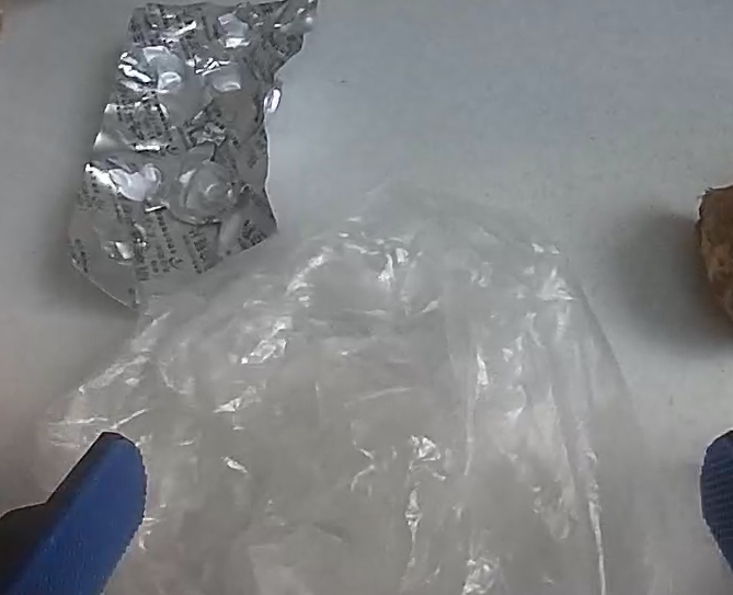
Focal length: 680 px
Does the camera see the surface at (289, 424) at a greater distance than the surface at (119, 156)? no
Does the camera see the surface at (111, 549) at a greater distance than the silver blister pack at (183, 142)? no
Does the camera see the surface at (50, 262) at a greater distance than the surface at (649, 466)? yes
